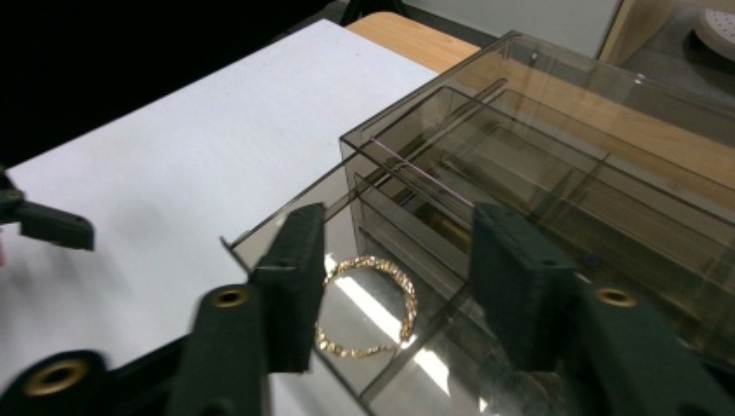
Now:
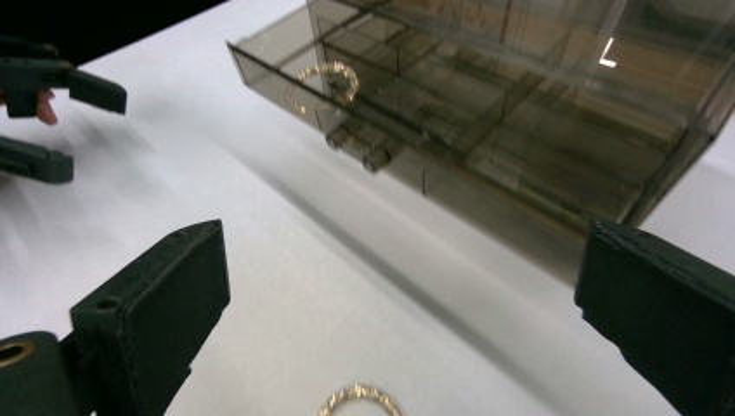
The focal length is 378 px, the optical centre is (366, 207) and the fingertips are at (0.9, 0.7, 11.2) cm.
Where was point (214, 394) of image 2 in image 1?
out of view
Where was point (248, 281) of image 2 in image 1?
out of view
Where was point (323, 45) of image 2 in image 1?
[360, 204]
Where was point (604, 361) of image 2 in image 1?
out of view
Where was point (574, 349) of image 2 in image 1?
out of view
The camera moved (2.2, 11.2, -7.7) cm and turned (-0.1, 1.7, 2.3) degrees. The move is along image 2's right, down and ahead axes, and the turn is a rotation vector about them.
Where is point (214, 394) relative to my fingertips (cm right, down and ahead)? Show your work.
In image 1: out of view, so can't triangulate
Depth ≈ 19.4 cm
Right of the camera = (x - centre x) * depth / focal length = (214 - 366) * 19.4 / 378 = -7.8 cm
Down from the camera = (y - centre y) * depth / focal length = (394 - 207) * 19.4 / 378 = 9.6 cm
Offset = (right, down, depth) - fingertips = (-7.8, 9.6, 19.4) - (0.9, 0.7, 11.2) = (-8.7, 8.9, 8.2) cm
Between the fingers? no
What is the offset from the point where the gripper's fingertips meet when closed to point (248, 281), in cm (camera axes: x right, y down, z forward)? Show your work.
In image 1: out of view, so can't triangulate
Depth ≈ 23.4 cm
Right of the camera = (x - centre x) * depth / focal length = (248 - 366) * 23.4 / 378 = -7.3 cm
Down from the camera = (y - centre y) * depth / focal length = (281 - 207) * 23.4 / 378 = 4.6 cm
Offset = (right, down, depth) - fingertips = (-7.3, 4.6, 23.4) - (0.9, 0.7, 11.2) = (-8.2, 3.9, 12.2) cm
Between the fingers? no
